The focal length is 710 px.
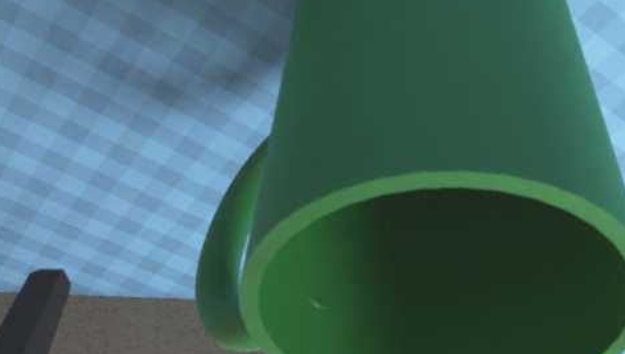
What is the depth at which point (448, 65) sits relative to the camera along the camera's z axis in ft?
0.350

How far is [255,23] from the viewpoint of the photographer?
0.190m

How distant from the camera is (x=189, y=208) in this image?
0.806ft

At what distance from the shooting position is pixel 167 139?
0.733 ft

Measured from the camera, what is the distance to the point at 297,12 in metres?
0.154

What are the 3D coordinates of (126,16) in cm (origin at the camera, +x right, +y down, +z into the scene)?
(-4.9, -4.3, 19.2)

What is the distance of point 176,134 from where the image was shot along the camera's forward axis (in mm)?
222

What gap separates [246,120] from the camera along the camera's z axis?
215 millimetres

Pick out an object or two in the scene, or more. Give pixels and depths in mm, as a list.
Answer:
- mug (428,101): 101 mm

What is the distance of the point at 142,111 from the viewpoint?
216 millimetres
